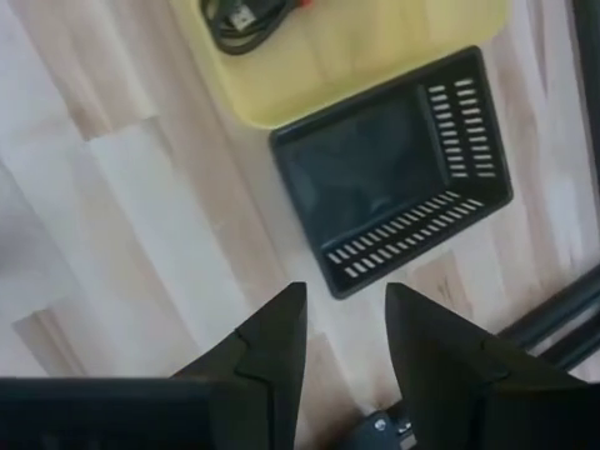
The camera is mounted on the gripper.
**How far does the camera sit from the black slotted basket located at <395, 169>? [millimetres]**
312

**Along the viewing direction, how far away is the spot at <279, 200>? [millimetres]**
288

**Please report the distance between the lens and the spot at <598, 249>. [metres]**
0.415

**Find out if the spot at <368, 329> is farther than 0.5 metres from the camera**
no

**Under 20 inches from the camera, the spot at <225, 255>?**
yes

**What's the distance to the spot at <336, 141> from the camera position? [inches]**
11.4

